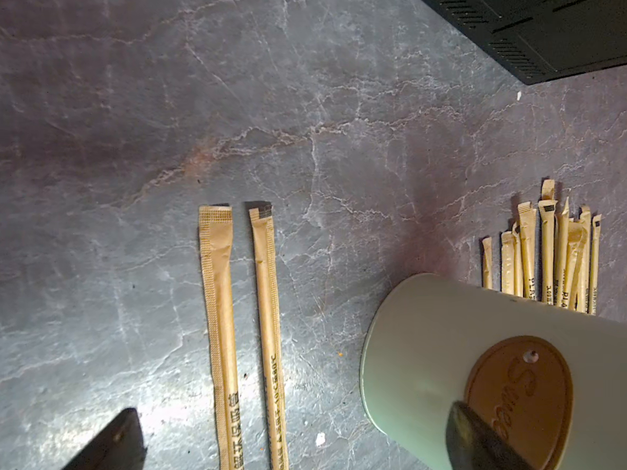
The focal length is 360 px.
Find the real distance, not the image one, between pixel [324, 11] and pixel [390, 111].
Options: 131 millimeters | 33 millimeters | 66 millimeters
66 millimeters
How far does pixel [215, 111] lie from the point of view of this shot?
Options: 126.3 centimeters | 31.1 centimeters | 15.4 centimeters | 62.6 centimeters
15.4 centimeters
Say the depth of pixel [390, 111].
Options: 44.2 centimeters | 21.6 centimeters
21.6 centimeters
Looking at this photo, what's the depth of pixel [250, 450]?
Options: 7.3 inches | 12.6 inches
7.3 inches
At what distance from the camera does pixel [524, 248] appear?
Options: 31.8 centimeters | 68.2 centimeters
31.8 centimeters
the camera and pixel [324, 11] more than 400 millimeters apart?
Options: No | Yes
No
